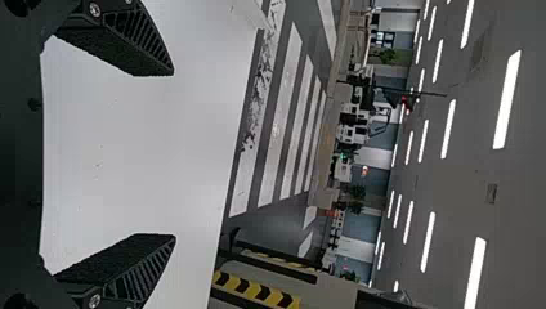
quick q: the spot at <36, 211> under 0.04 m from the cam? no
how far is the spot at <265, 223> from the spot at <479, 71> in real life about 4.4 m
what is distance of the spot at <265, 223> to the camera about 3.7 m
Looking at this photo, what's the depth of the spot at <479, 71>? about 4.7 m
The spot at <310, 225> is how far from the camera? about 7.9 m
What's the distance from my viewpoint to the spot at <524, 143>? about 3.0 m
